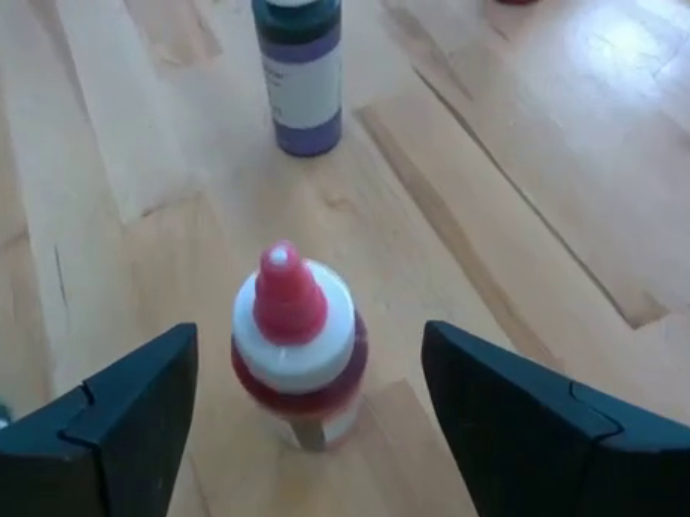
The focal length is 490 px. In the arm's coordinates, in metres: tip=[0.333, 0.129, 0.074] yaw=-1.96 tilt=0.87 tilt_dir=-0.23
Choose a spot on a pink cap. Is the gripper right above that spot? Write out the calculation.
Pink cap: at (291, 304)
Where the gripper would land: (323, 349)
Offset right in the picture ~ -0.004 m
Offset up in the picture ~ 0.001 m
Picture right, in the arm's axes = (cos(yaw), sin(yaw)) = (cos(-1.96), sin(-1.96)) = (-0.379, -0.925)
Picture up, in the arm's axes = (-sin(yaw), cos(yaw)) = (0.925, -0.379)
Move = offset right * picture right + offset up * picture up = -0.004 * (-0.379, -0.925) + 0.001 * (0.925, -0.379) = (0.002, 0.003) m
Goal = tip + move = (0.333, 0.129) + (0.002, 0.003) = (0.335, 0.132) m
Length of the move = sqrt(0.002**2 + 0.003**2) = 0.004 m
Lined up (within 0.02 m)? 0.004 < 0.02, so yes
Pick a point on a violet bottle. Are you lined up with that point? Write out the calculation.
Violet bottle: at (301, 75)
Where the gripper would land: (323, 349)
Offset right in the picture ~ -0.007 m
Offset up in the picture ~ 0.129 m
Picture right, in the arm's axes = (cos(yaw), sin(yaw)) = (cos(-1.96), sin(-1.96)) = (-0.379, -0.925)
Picture up, in the arm's axes = (-sin(yaw), cos(yaw)) = (0.925, -0.379)
Move = offset right * picture right + offset up * picture up = -0.007 * (-0.379, -0.925) + 0.129 * (0.925, -0.379) = (0.122, -0.042) m
Goal = tip + move = (0.333, 0.129) + (0.122, -0.042) = (0.455, 0.087) m
Length of the move = sqrt(0.122**2 + (-0.042)**2) = 0.129 m
Lined up (within 0.02 m)? 0.129 >= 0.02, so no
